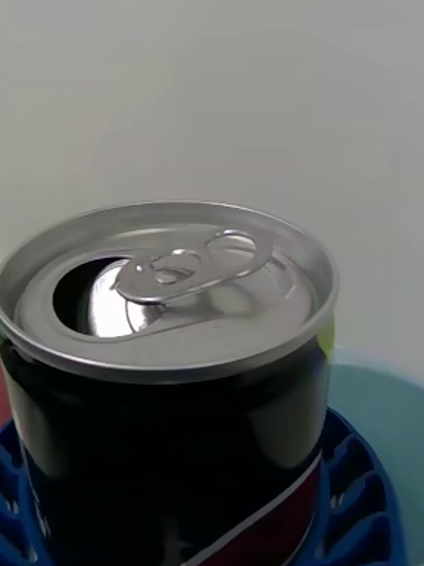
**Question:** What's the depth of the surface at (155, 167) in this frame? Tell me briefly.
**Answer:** Estimated at 39.7cm.

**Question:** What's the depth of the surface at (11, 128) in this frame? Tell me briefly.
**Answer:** Estimated at 46.5cm.

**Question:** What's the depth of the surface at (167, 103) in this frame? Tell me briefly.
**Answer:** Estimated at 37.2cm.

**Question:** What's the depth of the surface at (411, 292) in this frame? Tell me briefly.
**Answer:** Estimated at 33.3cm.

